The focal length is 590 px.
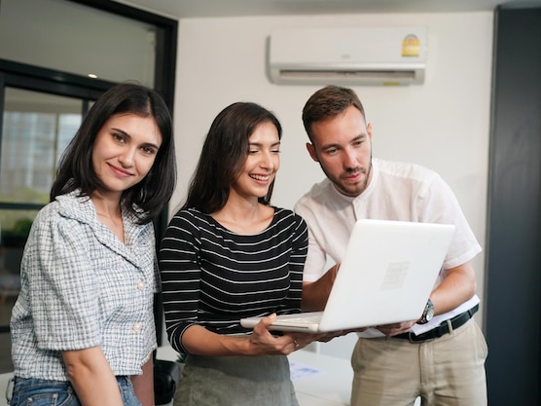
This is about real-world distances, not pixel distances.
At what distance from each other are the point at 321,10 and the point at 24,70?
5.89ft

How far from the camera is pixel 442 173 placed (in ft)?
11.7

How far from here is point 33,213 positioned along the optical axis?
3.48 m

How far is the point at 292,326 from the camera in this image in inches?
44.2

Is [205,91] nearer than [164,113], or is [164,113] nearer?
[164,113]

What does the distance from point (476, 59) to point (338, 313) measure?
283cm

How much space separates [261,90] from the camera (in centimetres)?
383

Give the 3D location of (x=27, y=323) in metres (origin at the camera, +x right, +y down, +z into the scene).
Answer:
(-0.50, 0.25, 1.21)

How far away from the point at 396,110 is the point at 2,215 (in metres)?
2.39

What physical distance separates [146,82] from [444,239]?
3.01 meters

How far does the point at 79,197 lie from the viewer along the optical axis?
50.6 inches

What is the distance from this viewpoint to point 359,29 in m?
3.59

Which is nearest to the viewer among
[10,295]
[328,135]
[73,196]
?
[73,196]

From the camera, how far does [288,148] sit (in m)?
3.79

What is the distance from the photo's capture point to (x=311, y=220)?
1.90 metres

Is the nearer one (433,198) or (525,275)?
(433,198)

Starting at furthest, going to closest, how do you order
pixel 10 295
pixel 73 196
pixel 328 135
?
pixel 10 295 > pixel 328 135 > pixel 73 196

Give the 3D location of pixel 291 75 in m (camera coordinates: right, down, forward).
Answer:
(0.13, -0.80, 3.72)

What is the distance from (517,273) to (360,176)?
6.83ft

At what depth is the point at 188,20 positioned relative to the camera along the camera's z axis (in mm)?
3972

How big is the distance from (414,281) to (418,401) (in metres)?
1.08

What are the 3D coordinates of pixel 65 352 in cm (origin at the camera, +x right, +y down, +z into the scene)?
(-40, 29, 117)

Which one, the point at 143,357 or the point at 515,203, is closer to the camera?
the point at 143,357
